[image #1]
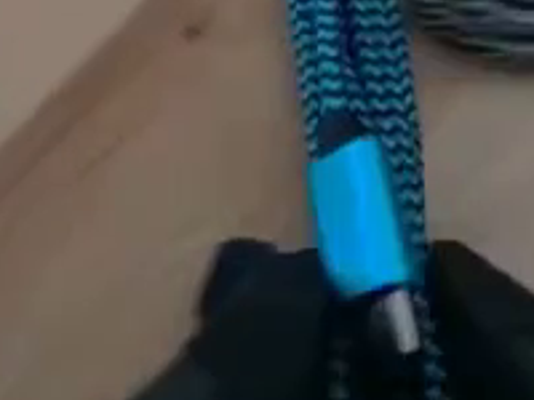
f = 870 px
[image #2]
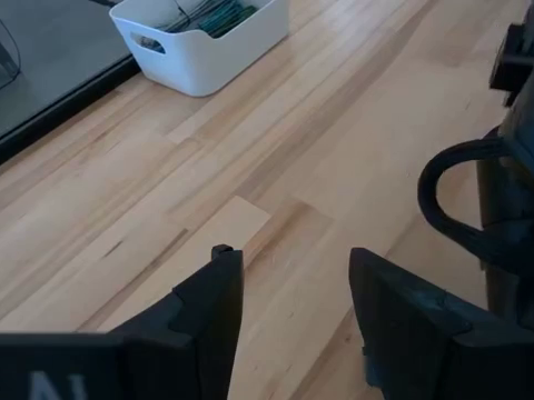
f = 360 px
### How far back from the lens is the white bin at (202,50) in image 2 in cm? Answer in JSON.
{"estimate_cm": 38.0}

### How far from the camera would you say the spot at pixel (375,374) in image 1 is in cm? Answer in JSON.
{"estimate_cm": 9.3}

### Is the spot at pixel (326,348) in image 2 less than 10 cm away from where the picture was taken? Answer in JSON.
{"estimate": false}

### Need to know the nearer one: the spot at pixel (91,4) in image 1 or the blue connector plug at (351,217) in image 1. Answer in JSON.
{"estimate": "blue connector plug at (351,217) in image 1"}

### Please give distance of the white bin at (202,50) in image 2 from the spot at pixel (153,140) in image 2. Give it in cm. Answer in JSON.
{"estimate_cm": 10.8}

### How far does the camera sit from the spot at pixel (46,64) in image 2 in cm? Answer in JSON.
{"estimate_cm": 233.0}

